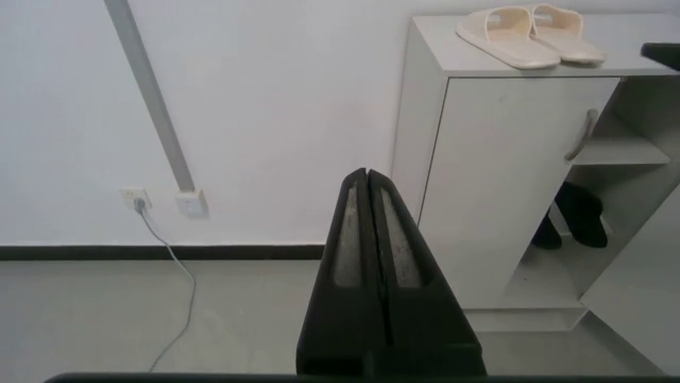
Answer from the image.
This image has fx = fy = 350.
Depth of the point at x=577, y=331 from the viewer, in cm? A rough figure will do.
About 109 centimeters.
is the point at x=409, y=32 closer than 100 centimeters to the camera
Yes.
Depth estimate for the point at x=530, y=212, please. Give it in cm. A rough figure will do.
About 72 centimeters.
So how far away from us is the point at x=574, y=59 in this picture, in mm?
About 515 millimeters.
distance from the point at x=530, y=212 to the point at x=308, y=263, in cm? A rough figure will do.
About 74 centimeters.
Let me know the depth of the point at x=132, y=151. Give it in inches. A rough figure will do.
About 37 inches.
